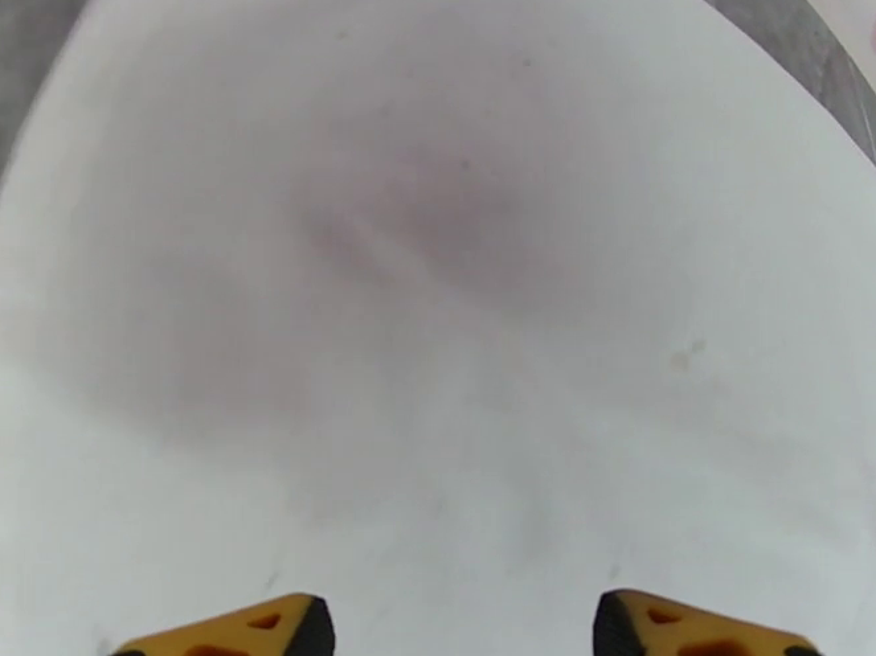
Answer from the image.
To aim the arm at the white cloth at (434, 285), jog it 0.01 m left and 0.04 m up.
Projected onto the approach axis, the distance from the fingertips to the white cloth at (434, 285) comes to 0.07 m.
